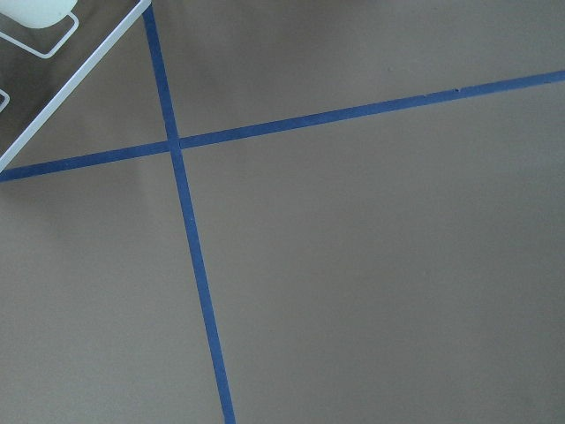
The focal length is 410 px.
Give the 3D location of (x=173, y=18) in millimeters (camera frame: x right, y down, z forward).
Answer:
(-98, -175, 367)

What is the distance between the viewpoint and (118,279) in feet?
1.220

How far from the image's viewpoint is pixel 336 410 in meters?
0.390

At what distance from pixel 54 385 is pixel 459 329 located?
0.381 m

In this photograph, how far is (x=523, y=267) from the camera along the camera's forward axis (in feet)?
1.300

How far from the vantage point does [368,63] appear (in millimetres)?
379

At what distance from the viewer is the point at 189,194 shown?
374 millimetres

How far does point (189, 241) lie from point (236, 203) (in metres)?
0.055

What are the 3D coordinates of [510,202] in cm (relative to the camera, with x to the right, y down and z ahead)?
(21.8, -1.1, 39.3)

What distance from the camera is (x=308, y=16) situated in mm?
374

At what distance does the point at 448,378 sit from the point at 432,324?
5.6 cm

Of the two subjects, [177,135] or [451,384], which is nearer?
[177,135]

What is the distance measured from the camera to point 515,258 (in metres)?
0.396

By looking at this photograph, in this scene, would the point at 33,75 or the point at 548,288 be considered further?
the point at 548,288

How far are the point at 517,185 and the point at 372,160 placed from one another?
0.469ft

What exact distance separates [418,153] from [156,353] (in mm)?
305

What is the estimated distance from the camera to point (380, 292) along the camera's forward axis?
38.9cm

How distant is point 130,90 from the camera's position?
1.204 feet

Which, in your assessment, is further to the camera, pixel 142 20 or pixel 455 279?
pixel 455 279

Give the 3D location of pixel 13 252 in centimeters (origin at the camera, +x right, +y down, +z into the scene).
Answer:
(-24.0, 3.4, 36.5)

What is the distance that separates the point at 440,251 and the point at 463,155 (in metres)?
0.094
